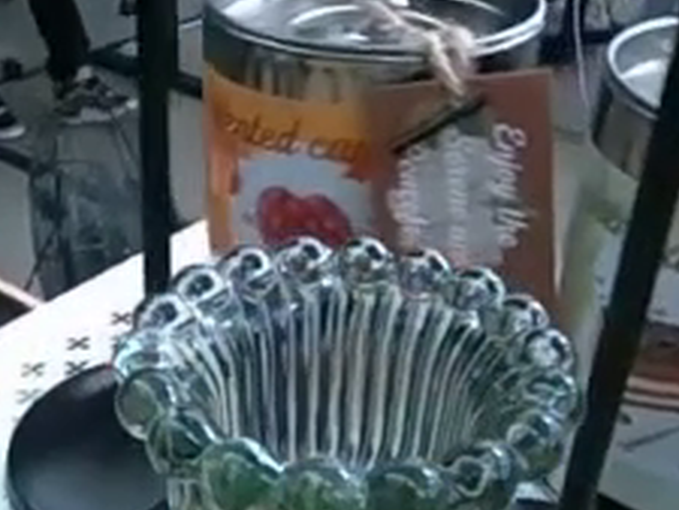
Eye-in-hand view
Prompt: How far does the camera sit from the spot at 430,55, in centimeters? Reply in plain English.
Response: The estimated depth of the spot at 430,55 from the camera is 19.6 cm.

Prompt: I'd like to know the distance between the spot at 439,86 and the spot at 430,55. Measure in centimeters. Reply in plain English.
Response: A string stretched from the spot at 439,86 to the spot at 430,55 would measure 0.6 cm.

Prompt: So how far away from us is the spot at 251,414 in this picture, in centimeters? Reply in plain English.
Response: In camera coordinates, the spot at 251,414 has a depth of 9.9 cm.

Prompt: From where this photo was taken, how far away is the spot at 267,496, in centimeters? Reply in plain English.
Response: The photo places the spot at 267,496 at a depth of 7.5 cm.

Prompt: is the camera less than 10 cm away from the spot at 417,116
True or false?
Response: false

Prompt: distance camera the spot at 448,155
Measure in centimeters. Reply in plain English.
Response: The spot at 448,155 sits 20.0 cm from the camera.

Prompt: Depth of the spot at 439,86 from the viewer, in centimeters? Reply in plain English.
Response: From the lens, the spot at 439,86 is about 19.6 cm away.

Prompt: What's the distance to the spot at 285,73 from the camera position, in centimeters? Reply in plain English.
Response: The camera sees the spot at 285,73 at a depth of 20.5 cm.

